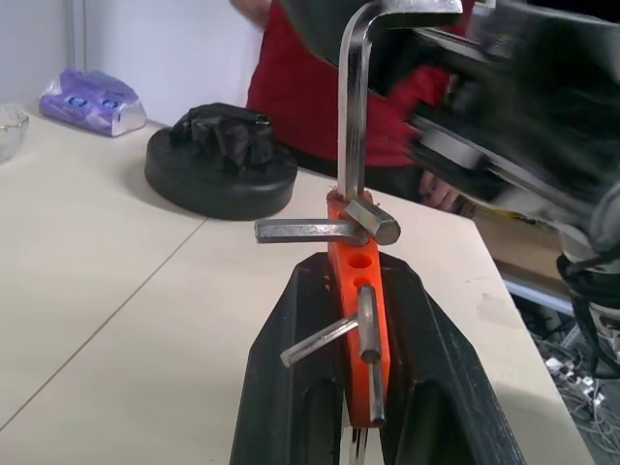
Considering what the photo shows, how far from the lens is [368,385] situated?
0.061 meters

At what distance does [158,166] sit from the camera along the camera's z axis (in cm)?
42.6

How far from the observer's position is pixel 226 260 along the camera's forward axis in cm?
37.5

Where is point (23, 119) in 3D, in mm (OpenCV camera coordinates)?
(-311, -127, 414)

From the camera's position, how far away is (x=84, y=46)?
775mm

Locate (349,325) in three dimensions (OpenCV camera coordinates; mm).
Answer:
(7, 15, 64)

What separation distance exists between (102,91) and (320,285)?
0.599m

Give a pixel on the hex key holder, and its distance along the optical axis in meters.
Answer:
[359,261], 0.075 meters

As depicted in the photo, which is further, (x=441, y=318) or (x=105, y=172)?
(x=105, y=172)

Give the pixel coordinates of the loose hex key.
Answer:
[353, 108]

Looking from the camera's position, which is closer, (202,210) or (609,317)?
(609,317)

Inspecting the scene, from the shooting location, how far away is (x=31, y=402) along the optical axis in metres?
0.212

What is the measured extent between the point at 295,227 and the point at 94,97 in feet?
1.921

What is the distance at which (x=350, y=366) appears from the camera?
6.2 cm

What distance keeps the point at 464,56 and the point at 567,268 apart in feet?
0.594

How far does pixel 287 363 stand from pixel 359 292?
0.018 metres

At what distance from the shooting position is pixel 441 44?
11.4 cm

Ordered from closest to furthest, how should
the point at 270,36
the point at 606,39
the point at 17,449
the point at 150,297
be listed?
the point at 606,39, the point at 17,449, the point at 150,297, the point at 270,36

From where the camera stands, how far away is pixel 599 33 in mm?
104
